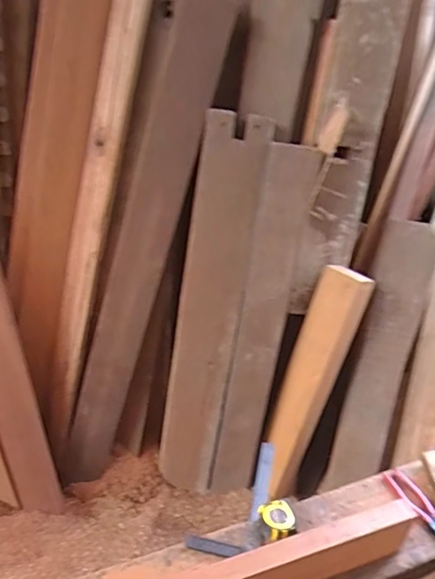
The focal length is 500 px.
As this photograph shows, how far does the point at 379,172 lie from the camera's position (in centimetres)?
133.4

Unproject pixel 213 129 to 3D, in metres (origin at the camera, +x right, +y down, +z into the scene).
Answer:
(-0.011, -0.314, 1.064)

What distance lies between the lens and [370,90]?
114.5cm

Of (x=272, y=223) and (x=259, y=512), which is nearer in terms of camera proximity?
(x=259, y=512)

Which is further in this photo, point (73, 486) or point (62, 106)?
point (73, 486)

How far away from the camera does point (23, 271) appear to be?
41.99 inches

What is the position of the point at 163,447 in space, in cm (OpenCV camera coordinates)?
(-14.1, 41.9, 128.2)

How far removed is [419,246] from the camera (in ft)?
4.156

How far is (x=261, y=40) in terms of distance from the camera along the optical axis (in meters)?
1.088

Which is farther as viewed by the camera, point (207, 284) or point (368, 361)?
point (368, 361)

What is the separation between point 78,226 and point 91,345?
0.897 feet

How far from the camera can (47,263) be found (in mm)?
1077

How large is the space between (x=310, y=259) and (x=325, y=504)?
57.8 cm

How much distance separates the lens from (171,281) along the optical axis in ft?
3.824

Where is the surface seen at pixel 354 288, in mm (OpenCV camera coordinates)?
(314, 3, 1191)

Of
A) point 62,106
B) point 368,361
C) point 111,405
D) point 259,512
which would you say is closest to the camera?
point 259,512

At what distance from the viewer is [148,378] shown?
121.0cm

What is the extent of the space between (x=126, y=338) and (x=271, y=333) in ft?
1.141

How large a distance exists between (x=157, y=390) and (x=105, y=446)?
0.195 m

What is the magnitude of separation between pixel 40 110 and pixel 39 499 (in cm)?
88.6

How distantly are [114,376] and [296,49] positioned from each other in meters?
0.800

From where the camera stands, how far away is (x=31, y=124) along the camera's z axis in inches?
40.91

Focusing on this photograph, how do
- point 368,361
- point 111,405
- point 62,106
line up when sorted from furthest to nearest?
point 368,361
point 111,405
point 62,106
